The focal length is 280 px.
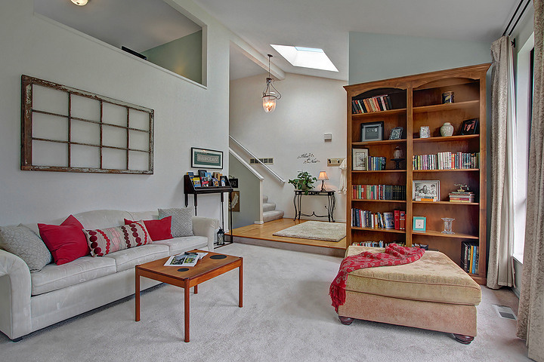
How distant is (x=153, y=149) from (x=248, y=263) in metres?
2.08

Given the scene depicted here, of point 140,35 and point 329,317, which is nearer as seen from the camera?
point 329,317

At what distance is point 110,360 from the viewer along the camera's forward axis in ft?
5.90

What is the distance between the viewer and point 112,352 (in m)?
1.88

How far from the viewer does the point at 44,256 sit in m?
2.29

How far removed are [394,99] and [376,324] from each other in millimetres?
2960

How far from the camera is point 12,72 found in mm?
2635

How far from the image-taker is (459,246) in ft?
11.9

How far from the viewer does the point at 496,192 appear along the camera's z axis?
3.07 m

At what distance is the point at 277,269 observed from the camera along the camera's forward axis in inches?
144

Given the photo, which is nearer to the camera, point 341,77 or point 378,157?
point 378,157

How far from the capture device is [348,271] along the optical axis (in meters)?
2.32

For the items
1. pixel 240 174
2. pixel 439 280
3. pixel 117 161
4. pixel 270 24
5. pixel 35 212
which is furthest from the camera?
pixel 240 174

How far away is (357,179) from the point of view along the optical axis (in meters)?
4.26

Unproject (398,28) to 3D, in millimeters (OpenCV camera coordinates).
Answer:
(1672, -2021, 3764)

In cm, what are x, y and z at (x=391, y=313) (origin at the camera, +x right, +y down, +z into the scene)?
(91, 102, 219)

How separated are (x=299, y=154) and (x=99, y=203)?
17.3ft

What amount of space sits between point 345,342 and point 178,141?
3621mm

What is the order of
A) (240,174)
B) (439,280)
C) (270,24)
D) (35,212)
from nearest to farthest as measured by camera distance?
1. (439,280)
2. (35,212)
3. (270,24)
4. (240,174)

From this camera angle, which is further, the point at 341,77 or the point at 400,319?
the point at 341,77

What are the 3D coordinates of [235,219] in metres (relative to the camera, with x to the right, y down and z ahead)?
(-0.89, 0.92, 6.90)

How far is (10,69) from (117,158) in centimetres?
129

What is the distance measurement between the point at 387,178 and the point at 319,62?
12.4 feet
